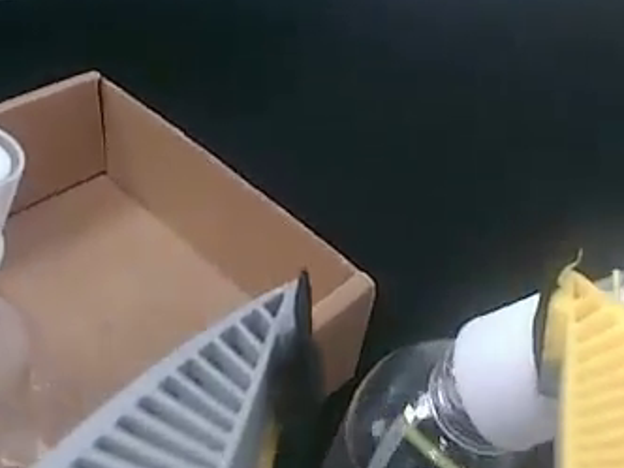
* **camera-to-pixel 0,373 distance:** 208 millimetres
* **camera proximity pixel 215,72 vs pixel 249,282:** pixel 249,282
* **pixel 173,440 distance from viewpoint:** 98 millimetres
